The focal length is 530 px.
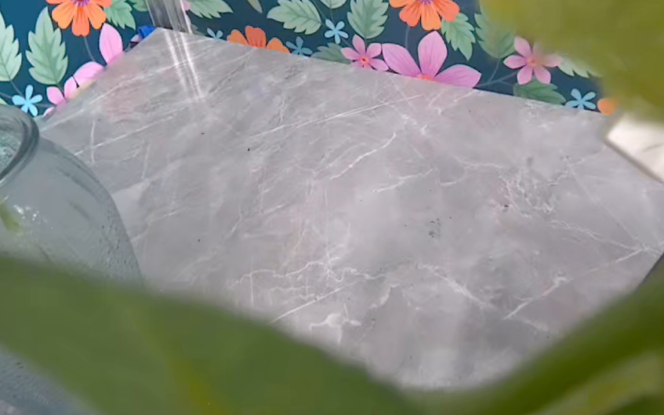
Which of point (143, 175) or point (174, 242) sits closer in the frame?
point (174, 242)

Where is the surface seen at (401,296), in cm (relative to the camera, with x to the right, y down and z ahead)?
(5.4, 6.2, 40.4)

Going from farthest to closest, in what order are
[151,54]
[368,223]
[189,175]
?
[151,54]
[189,175]
[368,223]

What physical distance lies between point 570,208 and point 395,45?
305mm

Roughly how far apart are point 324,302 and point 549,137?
0.876 ft

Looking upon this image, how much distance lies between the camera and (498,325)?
379mm

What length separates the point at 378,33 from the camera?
63.7 centimetres

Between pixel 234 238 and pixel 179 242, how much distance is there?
0.149 feet

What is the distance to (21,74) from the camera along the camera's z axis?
1.958 feet

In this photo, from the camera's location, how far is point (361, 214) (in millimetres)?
461

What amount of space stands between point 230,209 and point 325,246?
0.098 meters

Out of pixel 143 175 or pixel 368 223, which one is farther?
pixel 143 175

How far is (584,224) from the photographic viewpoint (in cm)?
42.3

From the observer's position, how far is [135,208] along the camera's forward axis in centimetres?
49.7

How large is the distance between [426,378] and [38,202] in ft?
0.822

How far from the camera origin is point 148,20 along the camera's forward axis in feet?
2.410

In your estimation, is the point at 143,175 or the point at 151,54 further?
the point at 151,54

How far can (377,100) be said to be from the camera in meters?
0.557

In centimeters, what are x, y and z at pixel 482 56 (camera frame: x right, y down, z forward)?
(17.9, -16.8, 59.5)

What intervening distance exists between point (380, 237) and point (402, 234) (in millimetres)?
19

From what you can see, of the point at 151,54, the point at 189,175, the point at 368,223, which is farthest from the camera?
the point at 151,54

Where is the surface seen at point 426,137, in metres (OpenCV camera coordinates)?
(0.095, -0.066, 0.513)

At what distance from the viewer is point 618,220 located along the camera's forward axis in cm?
42.2
